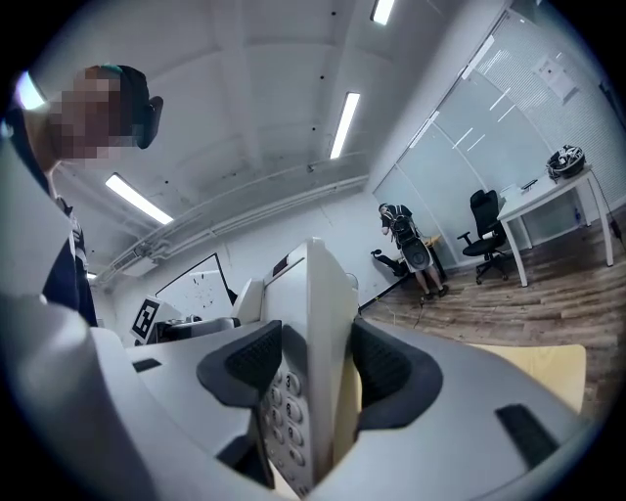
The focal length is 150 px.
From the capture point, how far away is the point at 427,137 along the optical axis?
72.46 inches

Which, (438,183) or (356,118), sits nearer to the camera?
(438,183)

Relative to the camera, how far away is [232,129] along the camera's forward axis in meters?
2.037

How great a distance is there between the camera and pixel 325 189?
3344 millimetres

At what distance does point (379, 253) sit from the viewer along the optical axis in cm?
335.5

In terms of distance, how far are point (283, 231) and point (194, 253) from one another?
244.2cm

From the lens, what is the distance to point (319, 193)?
339.8cm

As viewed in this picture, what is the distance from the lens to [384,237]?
373.0 cm

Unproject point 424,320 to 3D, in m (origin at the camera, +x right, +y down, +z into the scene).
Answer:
(1.405, 0.927, 1.556)

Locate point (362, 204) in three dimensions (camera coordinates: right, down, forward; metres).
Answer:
(1.294, -1.235, 3.976)

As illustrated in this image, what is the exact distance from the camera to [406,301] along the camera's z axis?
7.770ft

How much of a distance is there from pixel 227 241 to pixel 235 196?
116.2cm

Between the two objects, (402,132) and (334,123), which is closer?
(402,132)

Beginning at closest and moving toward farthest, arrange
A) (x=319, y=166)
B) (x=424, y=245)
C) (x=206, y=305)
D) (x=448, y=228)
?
(x=206, y=305), (x=424, y=245), (x=448, y=228), (x=319, y=166)

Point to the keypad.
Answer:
[283, 403]

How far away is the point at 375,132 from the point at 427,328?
391.1 cm

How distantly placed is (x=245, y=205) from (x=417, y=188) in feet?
13.410

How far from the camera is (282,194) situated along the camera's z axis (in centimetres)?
382.8
